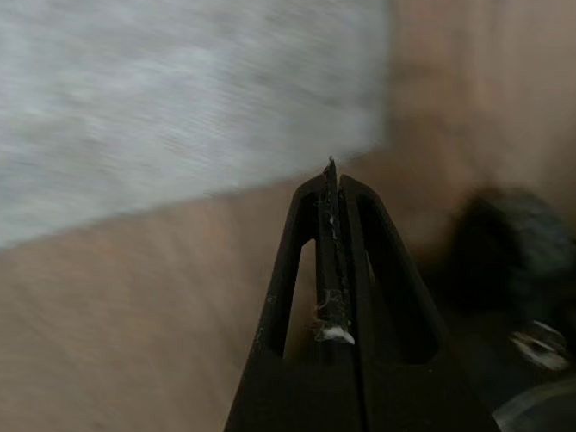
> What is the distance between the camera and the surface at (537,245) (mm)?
503 millimeters
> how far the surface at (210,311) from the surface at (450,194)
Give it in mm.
289 millimeters
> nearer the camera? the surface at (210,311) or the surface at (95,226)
the surface at (95,226)
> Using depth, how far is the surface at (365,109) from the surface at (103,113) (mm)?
220 millimeters
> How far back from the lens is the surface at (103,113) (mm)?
428 millimeters
